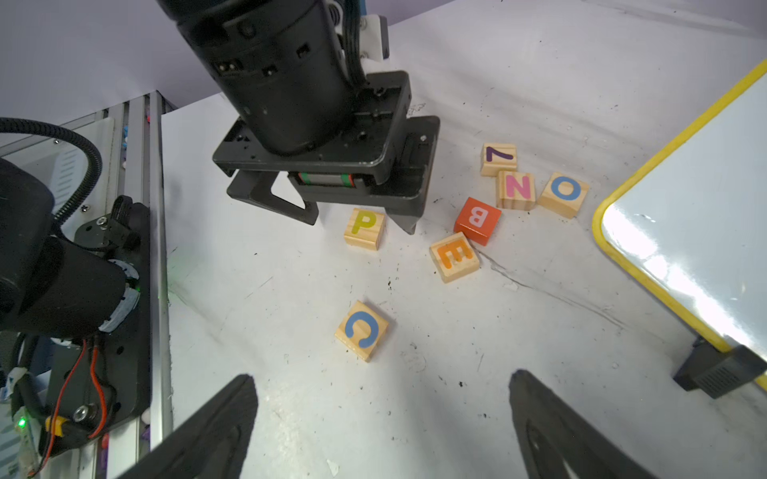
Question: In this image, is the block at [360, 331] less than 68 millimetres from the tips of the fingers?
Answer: No.

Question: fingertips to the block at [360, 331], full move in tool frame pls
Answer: 14 millimetres left, then 59 millimetres down, then 83 millimetres forward.

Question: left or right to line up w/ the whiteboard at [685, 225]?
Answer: Right.

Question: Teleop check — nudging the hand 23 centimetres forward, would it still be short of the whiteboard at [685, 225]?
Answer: No.

